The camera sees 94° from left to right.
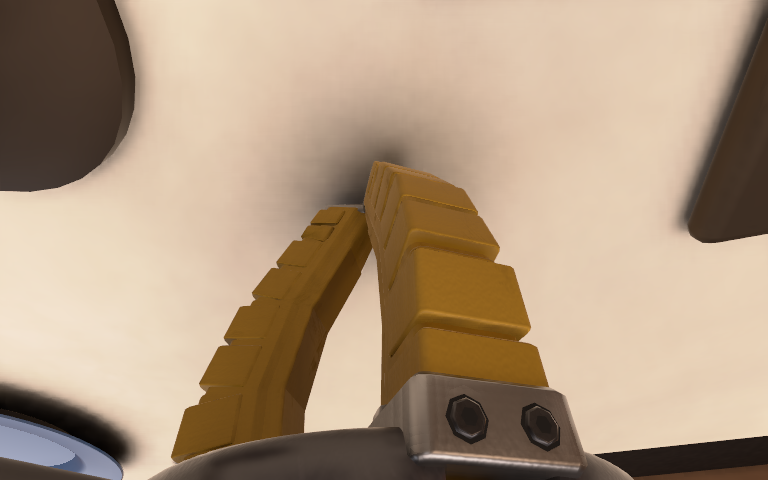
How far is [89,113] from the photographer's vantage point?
11.4 centimetres

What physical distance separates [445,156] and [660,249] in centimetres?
12.0

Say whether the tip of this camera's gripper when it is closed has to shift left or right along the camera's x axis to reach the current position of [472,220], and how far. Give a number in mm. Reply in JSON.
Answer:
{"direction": "right", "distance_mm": 19}

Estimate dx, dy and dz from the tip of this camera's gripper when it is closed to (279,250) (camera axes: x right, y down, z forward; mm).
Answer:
(-47, 15, 26)

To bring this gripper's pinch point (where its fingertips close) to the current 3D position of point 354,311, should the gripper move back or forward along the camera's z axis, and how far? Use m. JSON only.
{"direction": "forward", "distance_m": 0.057}

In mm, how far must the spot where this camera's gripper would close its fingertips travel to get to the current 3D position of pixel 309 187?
31

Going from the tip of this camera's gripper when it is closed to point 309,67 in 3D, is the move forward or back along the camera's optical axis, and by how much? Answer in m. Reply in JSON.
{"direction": "back", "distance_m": 0.025}

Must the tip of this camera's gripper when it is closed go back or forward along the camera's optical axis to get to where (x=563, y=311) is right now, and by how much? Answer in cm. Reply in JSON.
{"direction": "forward", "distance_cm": 6.1}

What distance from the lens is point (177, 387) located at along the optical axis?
247 millimetres

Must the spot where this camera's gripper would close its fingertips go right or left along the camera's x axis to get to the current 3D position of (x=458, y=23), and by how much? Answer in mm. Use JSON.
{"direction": "right", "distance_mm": 24}

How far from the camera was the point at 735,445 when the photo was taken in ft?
7.735

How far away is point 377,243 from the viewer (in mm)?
95

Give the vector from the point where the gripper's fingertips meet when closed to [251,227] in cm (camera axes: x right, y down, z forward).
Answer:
(-5.6, 0.4, 1.7)

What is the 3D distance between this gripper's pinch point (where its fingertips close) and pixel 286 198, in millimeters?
40

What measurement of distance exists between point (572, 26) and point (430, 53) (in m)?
0.044

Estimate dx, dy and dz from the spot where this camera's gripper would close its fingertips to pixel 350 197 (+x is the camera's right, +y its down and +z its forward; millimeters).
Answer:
(-12, -8, 8)

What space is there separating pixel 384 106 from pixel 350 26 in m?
0.026

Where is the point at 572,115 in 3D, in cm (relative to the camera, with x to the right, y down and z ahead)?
(6.7, -4.4, 12.8)

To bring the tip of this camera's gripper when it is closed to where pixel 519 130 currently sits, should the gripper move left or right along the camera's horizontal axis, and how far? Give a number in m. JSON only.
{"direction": "right", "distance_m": 0.051}

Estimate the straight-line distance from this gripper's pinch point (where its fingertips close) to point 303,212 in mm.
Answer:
35
